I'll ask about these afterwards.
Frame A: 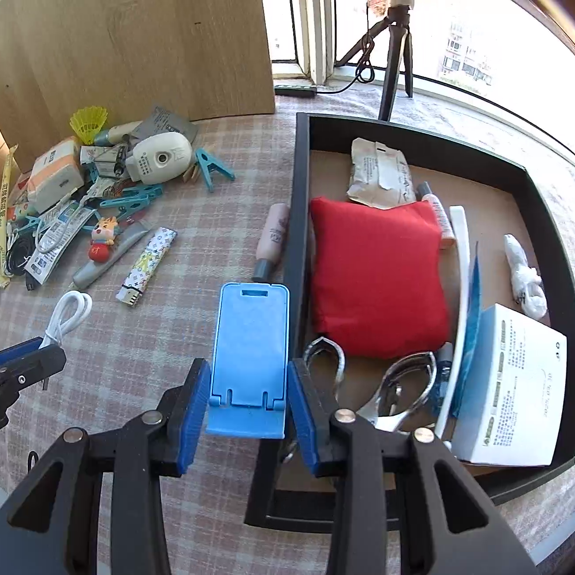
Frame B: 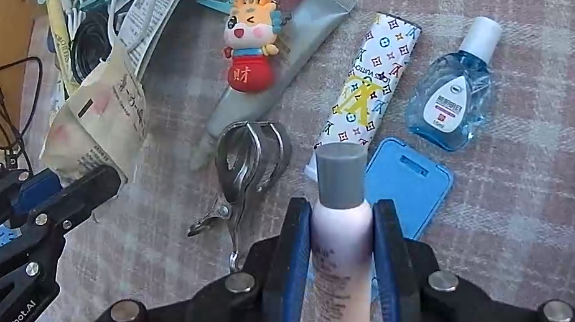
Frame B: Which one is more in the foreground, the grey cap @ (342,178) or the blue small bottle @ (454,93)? The grey cap.
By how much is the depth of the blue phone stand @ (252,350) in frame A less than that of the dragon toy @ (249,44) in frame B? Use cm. 4.7 centimetres.
